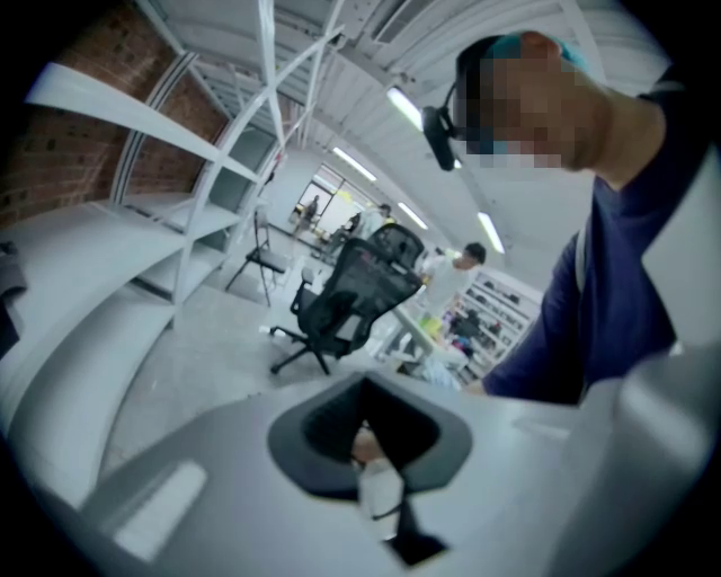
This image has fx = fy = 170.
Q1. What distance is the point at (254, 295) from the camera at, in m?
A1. 1.482 m

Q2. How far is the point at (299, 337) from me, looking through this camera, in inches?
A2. 44.5 in

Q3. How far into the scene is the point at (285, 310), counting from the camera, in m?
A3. 1.611 m

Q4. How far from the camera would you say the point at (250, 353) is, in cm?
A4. 95.0 cm

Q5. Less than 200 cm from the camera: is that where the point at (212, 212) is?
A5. Yes

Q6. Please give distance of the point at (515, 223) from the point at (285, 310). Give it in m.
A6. 3.657 m

